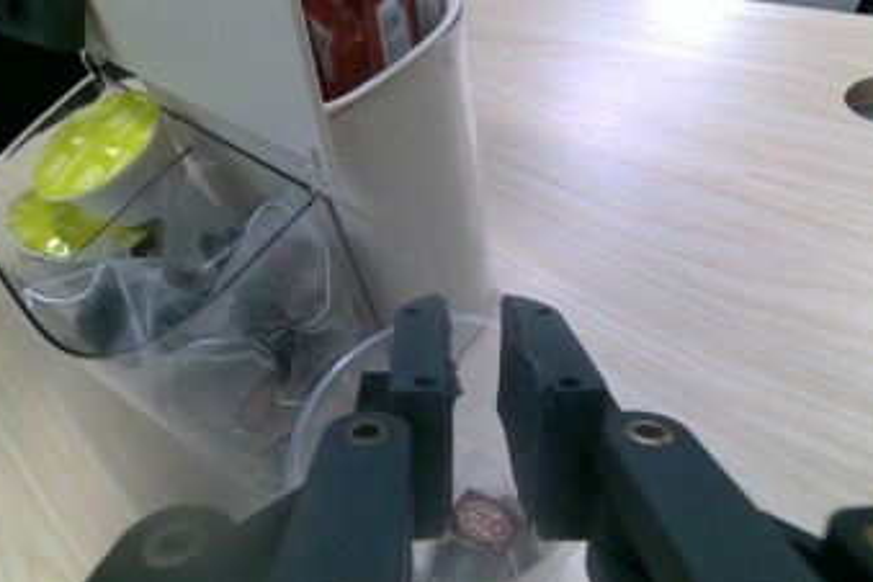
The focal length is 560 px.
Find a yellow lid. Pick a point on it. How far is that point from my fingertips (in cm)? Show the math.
Where the fingertips would meet: at (468, 341), depth ≈ 11.2 cm
Yellow lid: at (104, 135), depth ≈ 20.0 cm
Ahead = object depth - fingertip depth = 20.0 - 11.2 = 8.8 cm
Right of the fingertips ≈ -12.4 cm
Down from the fingertips ≈ -6.9 cm
Straight-line distance = sqrt(ahead^2 + right^2 + down^2) = sqrt(8.8^2 + (-12.4)^2 + (-6.9)^2) = 16.7 cm
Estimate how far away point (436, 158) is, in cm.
17.5
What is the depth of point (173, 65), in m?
0.17
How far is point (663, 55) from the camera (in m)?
0.37
